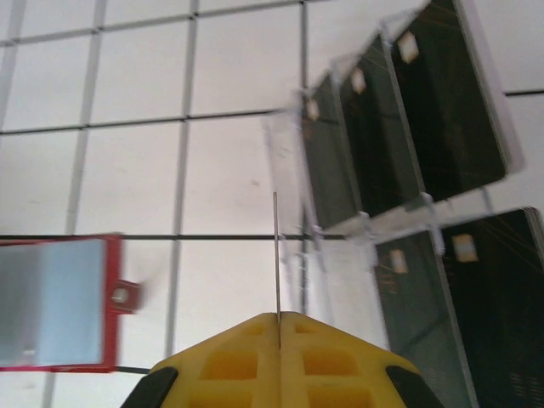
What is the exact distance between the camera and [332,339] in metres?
0.074

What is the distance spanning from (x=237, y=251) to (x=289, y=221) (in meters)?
0.045

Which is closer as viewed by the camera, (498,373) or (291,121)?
(498,373)

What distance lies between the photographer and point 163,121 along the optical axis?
0.287 metres

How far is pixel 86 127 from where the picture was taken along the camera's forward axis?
303mm

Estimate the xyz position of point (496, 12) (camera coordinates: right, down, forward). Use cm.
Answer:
(16.7, -14.5, 24.7)

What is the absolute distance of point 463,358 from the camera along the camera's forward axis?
0.141 meters

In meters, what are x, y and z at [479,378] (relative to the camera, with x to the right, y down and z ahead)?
(0.085, 0.070, 0.135)

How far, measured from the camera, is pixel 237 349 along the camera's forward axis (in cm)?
7.1

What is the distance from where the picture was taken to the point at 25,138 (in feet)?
1.031

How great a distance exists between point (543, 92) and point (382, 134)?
0.498 feet

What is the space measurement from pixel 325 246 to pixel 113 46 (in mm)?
271

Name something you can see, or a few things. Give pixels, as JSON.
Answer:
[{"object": "credit card", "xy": [276, 246]}, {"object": "clear rack", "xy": [340, 229]}]

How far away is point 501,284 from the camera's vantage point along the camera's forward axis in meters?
0.128

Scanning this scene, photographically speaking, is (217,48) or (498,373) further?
(217,48)

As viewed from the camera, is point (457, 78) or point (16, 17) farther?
point (16, 17)

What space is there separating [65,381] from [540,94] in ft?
1.339

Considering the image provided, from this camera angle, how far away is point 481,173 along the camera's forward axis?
0.431 ft
